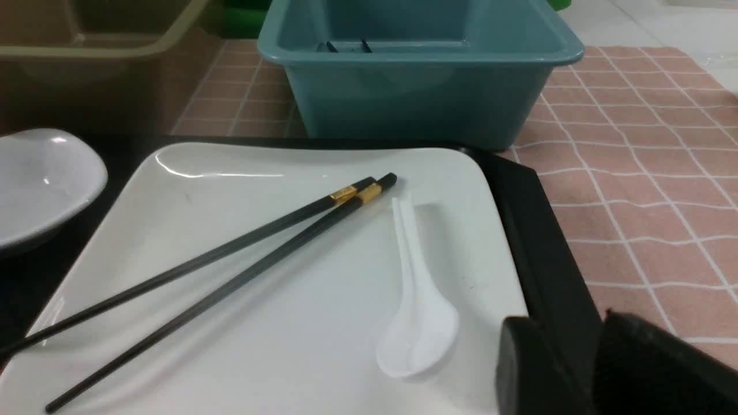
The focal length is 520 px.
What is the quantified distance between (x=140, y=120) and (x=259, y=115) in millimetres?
101

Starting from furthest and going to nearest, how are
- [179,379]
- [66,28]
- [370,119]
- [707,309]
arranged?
[66,28], [370,119], [707,309], [179,379]

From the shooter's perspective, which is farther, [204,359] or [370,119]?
[370,119]

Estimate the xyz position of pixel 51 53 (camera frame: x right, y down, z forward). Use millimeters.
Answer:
(-215, -107, 343)

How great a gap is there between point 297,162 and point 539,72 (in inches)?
7.18

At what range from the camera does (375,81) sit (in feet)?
1.202

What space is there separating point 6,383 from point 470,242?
0.809 feet

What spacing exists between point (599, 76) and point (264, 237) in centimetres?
40.9

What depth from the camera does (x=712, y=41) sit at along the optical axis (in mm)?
632

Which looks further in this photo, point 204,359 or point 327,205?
point 327,205

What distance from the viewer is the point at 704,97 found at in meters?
0.516

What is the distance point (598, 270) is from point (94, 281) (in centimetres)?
29.8

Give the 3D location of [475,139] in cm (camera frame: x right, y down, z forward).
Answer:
(7.7, -6.3, 42.1)

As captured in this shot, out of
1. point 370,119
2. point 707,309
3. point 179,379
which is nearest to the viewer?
point 179,379

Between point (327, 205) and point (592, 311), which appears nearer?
point (592, 311)

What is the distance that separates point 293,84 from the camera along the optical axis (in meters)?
0.374

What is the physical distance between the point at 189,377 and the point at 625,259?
0.267m

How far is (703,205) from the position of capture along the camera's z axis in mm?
381

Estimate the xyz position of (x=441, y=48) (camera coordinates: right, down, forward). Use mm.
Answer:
(71, -193, 601)

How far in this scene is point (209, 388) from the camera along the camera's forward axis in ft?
0.816

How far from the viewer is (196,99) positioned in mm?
496

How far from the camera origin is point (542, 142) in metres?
0.443

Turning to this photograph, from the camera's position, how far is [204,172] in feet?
1.228
